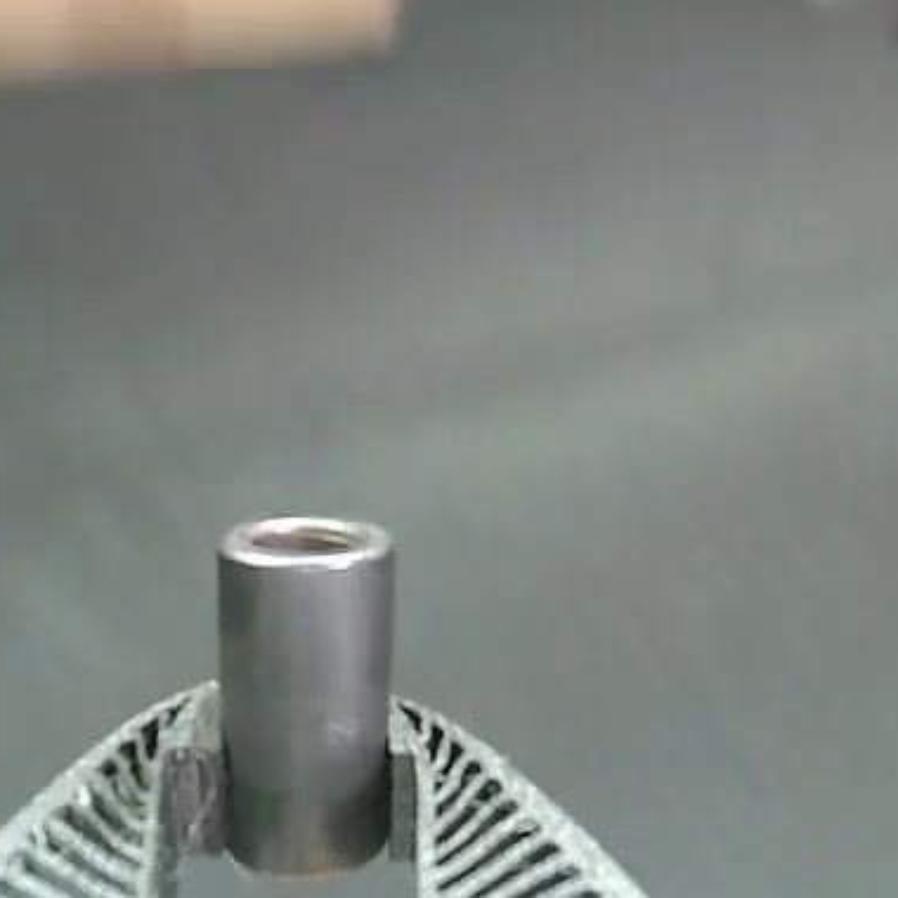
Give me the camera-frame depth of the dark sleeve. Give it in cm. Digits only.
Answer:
11.7
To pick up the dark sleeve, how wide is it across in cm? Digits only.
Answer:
1.9
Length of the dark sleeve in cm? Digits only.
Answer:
4.1
